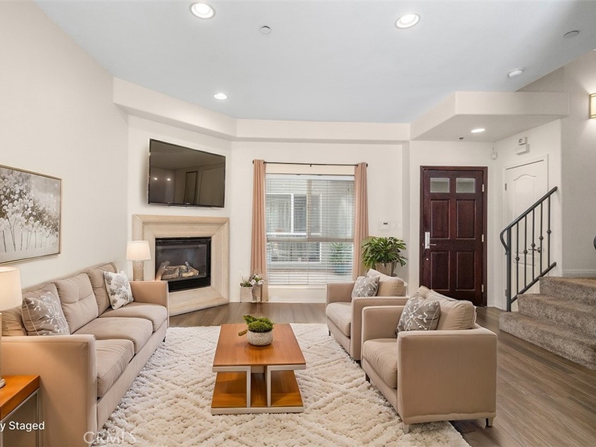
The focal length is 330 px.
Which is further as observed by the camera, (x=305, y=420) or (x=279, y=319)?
(x=279, y=319)

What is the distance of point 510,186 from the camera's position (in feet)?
18.2

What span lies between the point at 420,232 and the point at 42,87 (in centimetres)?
539

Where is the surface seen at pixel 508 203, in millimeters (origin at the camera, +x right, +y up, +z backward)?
(3423, 319, -5592)

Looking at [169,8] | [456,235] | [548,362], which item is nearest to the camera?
[169,8]

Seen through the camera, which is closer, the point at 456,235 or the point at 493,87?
the point at 493,87

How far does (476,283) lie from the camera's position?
582cm

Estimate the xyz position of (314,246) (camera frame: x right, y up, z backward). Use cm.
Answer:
(29, -41, -603)

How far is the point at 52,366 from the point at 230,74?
3.31 metres

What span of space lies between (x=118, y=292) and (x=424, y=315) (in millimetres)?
3005

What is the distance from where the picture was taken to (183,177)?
4.95m

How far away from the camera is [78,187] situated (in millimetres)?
3388

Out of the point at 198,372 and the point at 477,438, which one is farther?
the point at 198,372

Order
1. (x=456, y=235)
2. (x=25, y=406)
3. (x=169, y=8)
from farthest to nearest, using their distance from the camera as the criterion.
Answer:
(x=456, y=235) > (x=169, y=8) > (x=25, y=406)

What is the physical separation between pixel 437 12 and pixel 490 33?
27.2 inches

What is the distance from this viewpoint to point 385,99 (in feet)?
15.4

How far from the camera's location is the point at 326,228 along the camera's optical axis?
6.03 meters

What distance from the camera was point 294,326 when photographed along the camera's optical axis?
14.5 feet

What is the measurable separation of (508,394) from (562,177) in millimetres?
3278

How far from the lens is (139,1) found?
2609 millimetres

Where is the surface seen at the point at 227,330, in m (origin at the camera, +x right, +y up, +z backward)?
(-0.65, -0.99, -3.04)

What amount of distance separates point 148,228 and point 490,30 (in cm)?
456

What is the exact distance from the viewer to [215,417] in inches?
90.9
